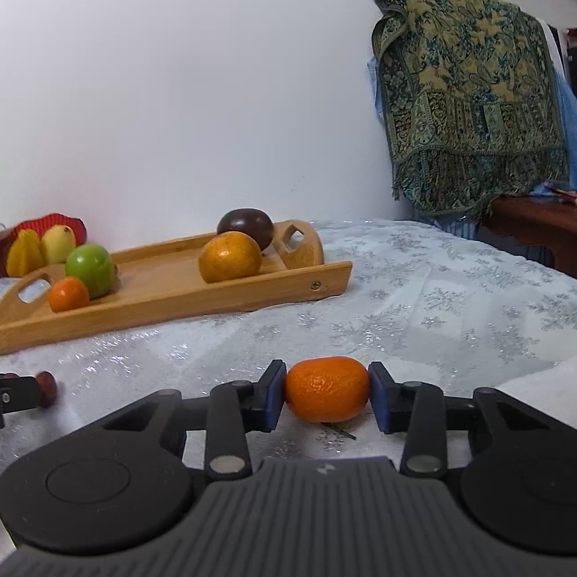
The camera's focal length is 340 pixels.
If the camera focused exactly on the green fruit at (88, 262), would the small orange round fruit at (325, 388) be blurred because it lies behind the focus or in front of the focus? in front of the focus
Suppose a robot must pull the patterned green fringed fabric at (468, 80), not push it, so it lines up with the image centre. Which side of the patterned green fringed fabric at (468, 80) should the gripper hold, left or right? left
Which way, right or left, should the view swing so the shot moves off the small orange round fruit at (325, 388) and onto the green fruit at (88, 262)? left
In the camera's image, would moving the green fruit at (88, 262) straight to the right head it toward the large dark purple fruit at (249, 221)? yes
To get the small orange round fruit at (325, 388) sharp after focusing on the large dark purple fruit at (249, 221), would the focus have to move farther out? no
